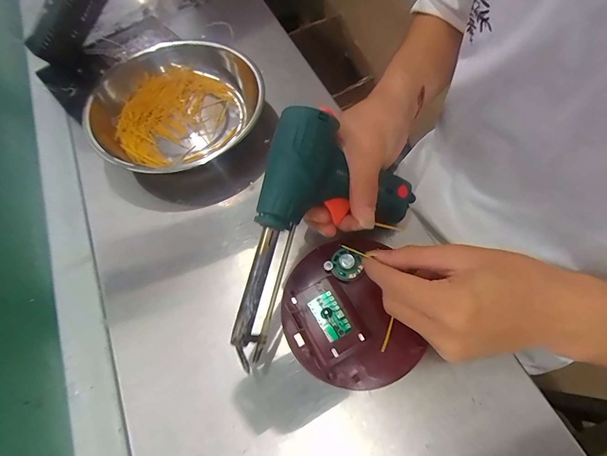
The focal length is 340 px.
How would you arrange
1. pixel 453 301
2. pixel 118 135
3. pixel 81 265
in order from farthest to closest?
pixel 118 135 > pixel 81 265 > pixel 453 301

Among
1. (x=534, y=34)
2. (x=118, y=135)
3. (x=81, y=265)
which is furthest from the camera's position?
(x=118, y=135)

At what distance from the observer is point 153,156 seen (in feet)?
1.251

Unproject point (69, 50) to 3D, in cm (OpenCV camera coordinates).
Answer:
(-26.5, -20.0, 38.6)

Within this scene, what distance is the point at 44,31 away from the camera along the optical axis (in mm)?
346

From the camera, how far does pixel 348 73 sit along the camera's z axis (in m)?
0.895

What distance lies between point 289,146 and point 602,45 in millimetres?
189

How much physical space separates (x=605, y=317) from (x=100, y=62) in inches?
21.78

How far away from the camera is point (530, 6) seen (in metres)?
0.223

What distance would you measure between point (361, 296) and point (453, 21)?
0.295 m

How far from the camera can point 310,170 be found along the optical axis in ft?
0.783

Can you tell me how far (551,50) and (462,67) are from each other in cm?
9.2

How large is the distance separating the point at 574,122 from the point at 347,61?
2.445 feet

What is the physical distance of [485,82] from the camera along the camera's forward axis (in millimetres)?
280

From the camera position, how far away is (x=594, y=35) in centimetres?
19.1

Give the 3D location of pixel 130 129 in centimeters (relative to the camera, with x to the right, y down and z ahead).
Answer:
(-20.0, -11.4, 39.3)

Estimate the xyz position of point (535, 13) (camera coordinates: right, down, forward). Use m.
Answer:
(0.150, -0.139, 0.221)

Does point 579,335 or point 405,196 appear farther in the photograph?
point 405,196

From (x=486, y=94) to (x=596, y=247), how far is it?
0.483ft

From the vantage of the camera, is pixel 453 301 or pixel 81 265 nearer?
pixel 453 301

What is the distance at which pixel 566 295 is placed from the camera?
21.0cm

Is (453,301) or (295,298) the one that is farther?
(295,298)

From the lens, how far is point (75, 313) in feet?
0.987
